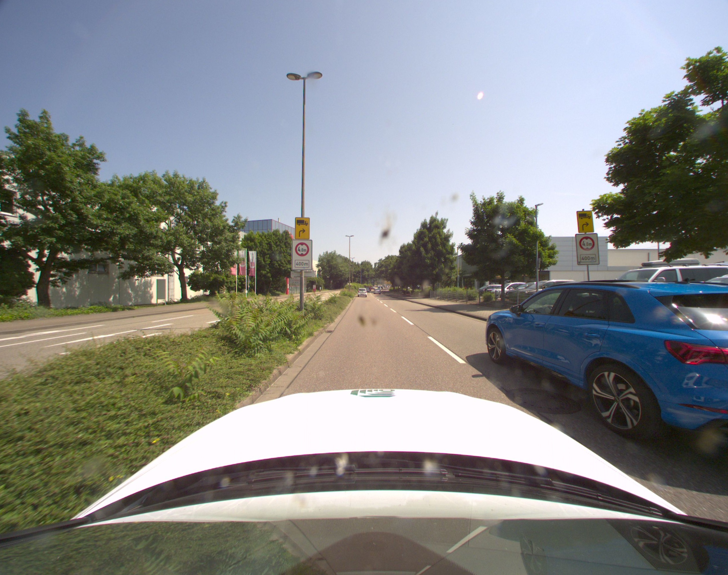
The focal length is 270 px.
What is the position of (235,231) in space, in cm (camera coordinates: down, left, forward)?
(-588, 1464, 2994)

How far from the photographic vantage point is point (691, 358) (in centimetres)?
218

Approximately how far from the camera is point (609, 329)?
2973 mm

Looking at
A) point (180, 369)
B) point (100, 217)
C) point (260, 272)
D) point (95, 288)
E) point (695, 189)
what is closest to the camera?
point (180, 369)

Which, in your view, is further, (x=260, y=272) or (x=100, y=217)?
(x=260, y=272)

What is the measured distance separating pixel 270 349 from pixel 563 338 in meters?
4.58

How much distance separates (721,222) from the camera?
6.46m

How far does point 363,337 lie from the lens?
8.52 metres

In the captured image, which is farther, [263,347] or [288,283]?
[288,283]

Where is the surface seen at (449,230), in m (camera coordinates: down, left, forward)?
(-7.59, -11.09, 37.61)

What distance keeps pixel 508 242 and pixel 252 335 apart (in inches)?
634

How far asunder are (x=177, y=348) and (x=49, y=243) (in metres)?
23.4

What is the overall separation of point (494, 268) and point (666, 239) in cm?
969

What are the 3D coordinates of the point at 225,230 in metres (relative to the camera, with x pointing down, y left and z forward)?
(-5.95, 15.79, 29.88)

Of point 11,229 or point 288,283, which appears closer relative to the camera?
point 11,229

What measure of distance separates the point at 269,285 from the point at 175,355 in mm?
53199

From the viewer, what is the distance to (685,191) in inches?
268

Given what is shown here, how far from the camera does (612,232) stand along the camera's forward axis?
882 cm

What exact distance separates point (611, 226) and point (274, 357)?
11984 mm

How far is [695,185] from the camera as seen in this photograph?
7.29m

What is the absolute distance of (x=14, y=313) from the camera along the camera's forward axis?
13.7m

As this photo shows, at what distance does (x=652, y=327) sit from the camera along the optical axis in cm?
257

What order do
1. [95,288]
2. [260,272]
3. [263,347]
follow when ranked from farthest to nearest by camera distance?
[260,272]
[95,288]
[263,347]
